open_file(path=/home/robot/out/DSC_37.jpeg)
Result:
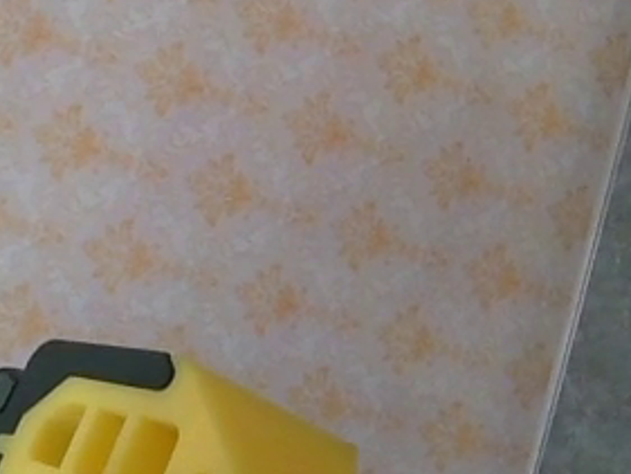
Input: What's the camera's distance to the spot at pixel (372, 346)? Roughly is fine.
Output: 73 centimetres
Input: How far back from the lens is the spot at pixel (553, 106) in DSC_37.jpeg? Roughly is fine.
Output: 79 centimetres
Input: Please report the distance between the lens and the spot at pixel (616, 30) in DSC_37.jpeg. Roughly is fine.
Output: 80 centimetres
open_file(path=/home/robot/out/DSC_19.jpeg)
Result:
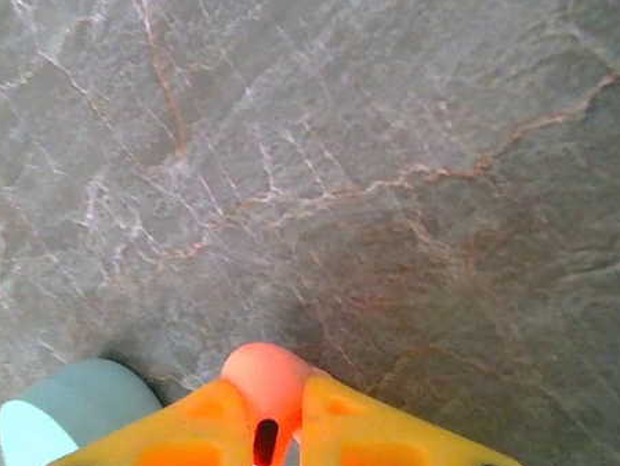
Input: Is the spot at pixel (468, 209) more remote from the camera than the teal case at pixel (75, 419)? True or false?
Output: false
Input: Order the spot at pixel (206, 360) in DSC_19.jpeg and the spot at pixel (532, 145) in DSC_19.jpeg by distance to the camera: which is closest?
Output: the spot at pixel (532, 145) in DSC_19.jpeg
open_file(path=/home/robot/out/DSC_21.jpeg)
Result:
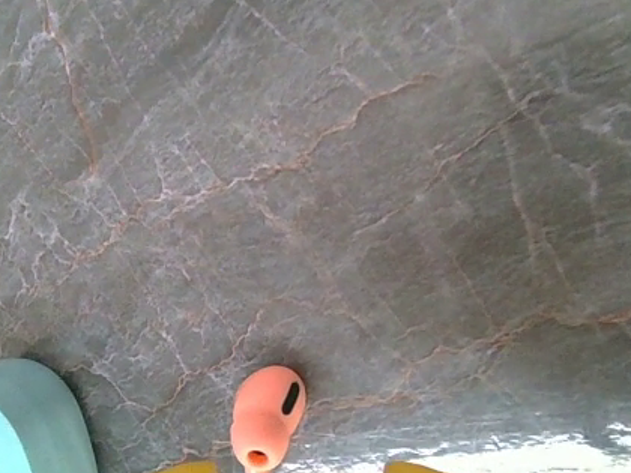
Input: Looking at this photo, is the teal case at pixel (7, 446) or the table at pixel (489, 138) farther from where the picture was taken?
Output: the teal case
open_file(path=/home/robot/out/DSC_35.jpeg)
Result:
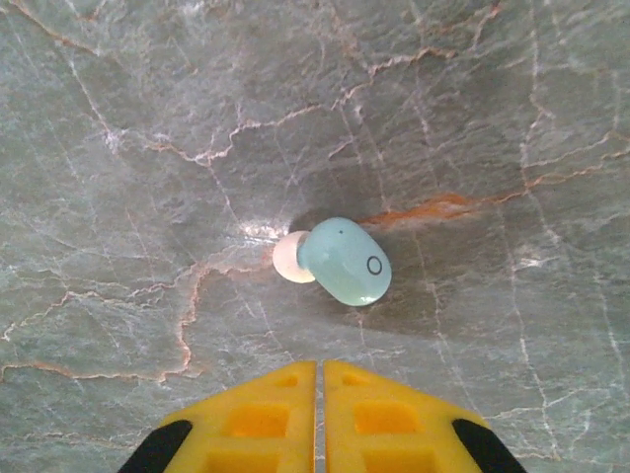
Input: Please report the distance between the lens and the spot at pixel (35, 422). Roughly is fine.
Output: 18 centimetres
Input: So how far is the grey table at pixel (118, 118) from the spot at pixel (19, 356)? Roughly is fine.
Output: 12 centimetres
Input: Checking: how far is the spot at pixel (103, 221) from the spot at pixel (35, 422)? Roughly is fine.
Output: 13 centimetres
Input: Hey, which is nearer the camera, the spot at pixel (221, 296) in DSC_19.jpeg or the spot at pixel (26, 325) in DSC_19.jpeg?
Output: the spot at pixel (221, 296) in DSC_19.jpeg
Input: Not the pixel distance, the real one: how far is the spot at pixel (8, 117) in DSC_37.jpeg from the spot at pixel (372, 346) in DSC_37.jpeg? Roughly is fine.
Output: 34 centimetres
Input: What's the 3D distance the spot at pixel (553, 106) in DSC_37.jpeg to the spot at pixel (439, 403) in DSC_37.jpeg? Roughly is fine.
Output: 28 centimetres
